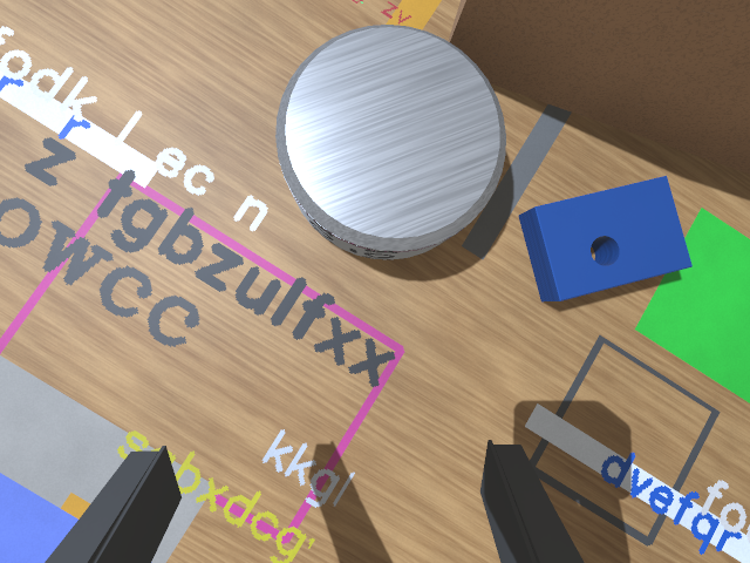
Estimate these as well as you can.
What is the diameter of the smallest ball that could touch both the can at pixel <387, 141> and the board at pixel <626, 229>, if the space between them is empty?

2.2 cm

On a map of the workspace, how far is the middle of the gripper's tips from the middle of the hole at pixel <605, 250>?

12.7 cm

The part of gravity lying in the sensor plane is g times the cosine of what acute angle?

85°

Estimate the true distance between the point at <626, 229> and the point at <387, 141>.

10.8 cm

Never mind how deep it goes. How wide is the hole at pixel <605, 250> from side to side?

1.3 cm

